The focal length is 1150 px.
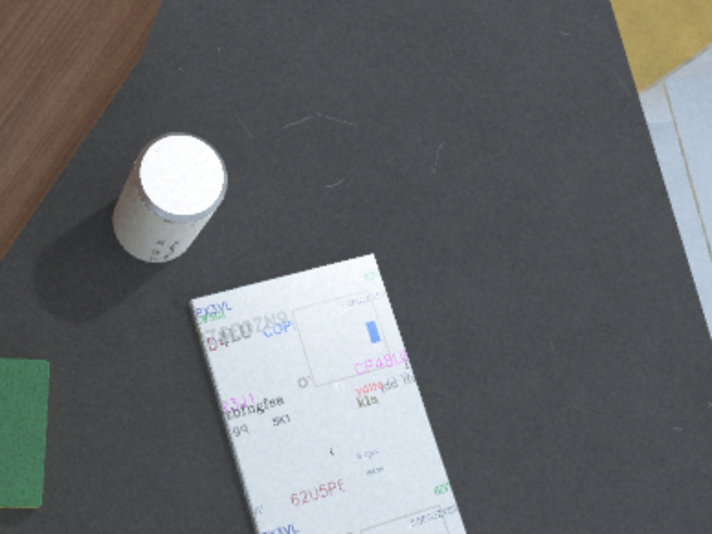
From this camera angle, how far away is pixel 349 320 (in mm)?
917

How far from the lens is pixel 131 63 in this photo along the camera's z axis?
886 millimetres

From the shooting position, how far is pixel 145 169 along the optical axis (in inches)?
30.51

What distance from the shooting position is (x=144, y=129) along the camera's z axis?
910 millimetres

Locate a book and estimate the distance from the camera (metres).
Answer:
[325,422], 0.891 metres

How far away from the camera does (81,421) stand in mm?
840

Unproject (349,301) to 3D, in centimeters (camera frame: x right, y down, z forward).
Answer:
(-0.6, 2.8, 92.1)

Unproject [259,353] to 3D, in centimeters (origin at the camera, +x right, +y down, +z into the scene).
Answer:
(-7.4, 6.6, 88.7)

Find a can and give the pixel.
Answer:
[169, 197]

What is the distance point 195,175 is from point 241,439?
21.0 cm

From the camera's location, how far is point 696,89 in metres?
1.696

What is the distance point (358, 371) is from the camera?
910 millimetres

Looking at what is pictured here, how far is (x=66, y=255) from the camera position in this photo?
865mm
